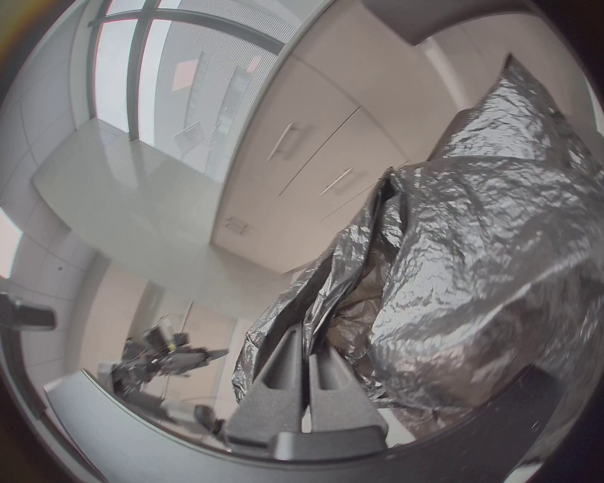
nearest to cam (the spot at pixel 399,107|the spot at pixel 249,250): spot at pixel 399,107
the spot at pixel 207,266 vs the spot at pixel 260,294 farther: spot at pixel 260,294
camera range to the spot at pixel 275,233 (cm): 91.1
the spot at pixel 152,241 depth (from camera) (cm): 88.9
the spot at pixel 237,256 observed depth (cm): 125.7
Euclidean the spot at pixel 260,294–the spot at pixel 275,233 (cm): 61.3
